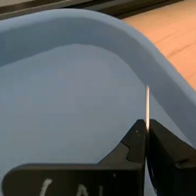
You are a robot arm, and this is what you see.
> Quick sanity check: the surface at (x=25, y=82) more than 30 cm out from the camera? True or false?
false
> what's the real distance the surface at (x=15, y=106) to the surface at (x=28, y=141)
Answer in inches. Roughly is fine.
I get 1 in.
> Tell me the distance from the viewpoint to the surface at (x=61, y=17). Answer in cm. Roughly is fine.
It's roughly 15 cm from the lens.
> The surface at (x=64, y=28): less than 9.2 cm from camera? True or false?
false
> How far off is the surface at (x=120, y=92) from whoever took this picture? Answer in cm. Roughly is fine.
It's roughly 14 cm from the lens.
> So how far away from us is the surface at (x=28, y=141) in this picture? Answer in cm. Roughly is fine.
12 cm, roughly.
